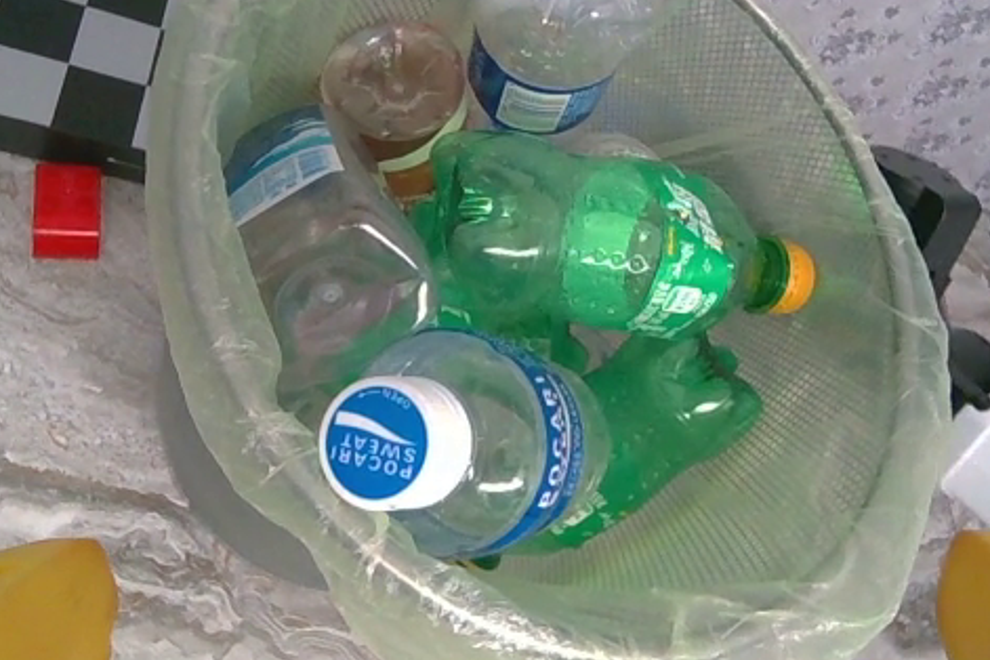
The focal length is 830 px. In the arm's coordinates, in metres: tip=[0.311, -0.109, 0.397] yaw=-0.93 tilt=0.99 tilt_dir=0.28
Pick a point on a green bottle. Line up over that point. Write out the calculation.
Green bottle: pixel (614, 244)
Spot straight below the gripper: (151, 645)
Error right in the picture ~ 0.094 m
Error up in the picture ~ 0.117 m
Picture right, in the arm's axes = (cos(yaw), sin(yaw)) = (cos(-0.93), sin(-0.93)) = (0.598, -0.802)
Picture up, in the arm's axes = (-sin(yaw), cos(yaw)) = (0.802, 0.598)
Move = error right * picture right + error up * picture up = 0.094 * (0.598, -0.802) + 0.117 * (0.802, 0.598) = (0.150, -0.005) m
Target = tip + move = (0.311, -0.109) + (0.150, -0.005) = (0.461, -0.114) m
Distance to move = sqrt(0.150**2 + (-0.005)**2) = 0.150 m
Lined up before moving (within 0.02 m)? 0.150 >= 0.02, so no
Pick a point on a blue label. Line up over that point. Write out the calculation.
Blue label: pixel (377, 440)
Spot straight below the gripper: (151, 645)
Error right in the picture ~ 0.011 m
Error up in the picture ~ 0.037 m
Picture right, in the arm's axes = (cos(yaw), sin(yaw)) = (cos(-0.93), sin(-0.93)) = (0.598, -0.802)
Picture up, in the arm's axes = (-sin(yaw), cos(yaw)) = (0.802, 0.598)
Move = error right * picture right + error up * picture up = 0.011 * (0.598, -0.802) + 0.037 * (0.802, 0.598) = (0.036, 0.013) m
Target = tip + move = (0.311, -0.109) + (0.036, 0.013) = (0.347, -0.096) m
Distance to move = sqrt(0.036**2 + 0.013**2) = 0.038 m
Lined up before moving (within 0.02 m)? 0.038 >= 0.02, so no
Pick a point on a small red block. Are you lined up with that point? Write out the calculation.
Small red block: pixel (68, 192)
Spot straight below the gripper: (151, 645)
Error right in the picture ~ -0.083 m
Error up in the picture ~ 0.219 m
Picture right, in the arm's axes = (cos(yaw), sin(yaw)) = (cos(-0.93), sin(-0.93)) = (0.598, -0.802)
Picture up, in the arm's axes = (-sin(yaw), cos(yaw)) = (0.802, 0.598)
Move = error right * picture right + error up * picture up = -0.083 * (0.598, -0.802) + 0.219 * (0.802, 0.598) = (0.126, 0.198) m
Target = tip + move = (0.311, -0.109) + (0.126, 0.198) = (0.437, 0.089) m
Distance to move = sqrt(0.126**2 + 0.198**2) = 0.235 m
Lined up (within 0.02 m)? 0.235 >= 0.02, so no
